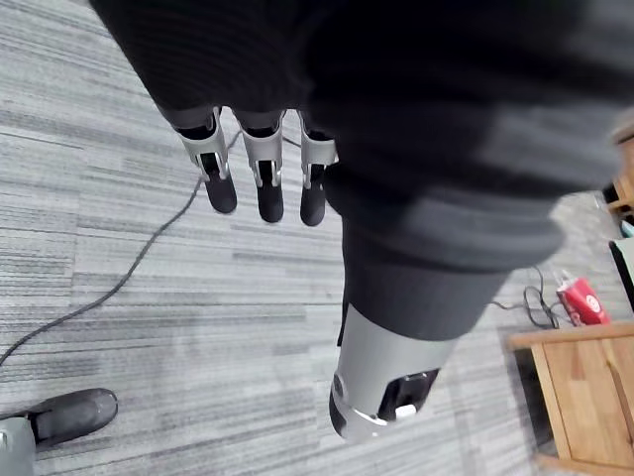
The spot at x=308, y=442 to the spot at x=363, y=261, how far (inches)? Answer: 27.6 inches.
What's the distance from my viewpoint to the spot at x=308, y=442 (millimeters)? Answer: 643 millimeters.
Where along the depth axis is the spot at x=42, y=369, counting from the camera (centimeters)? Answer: 49.3 centimeters.
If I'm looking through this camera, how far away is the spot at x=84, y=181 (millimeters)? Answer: 592 millimeters.
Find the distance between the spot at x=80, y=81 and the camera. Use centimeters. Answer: 64.0 centimeters.
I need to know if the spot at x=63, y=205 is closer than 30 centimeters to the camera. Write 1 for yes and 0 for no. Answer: 0
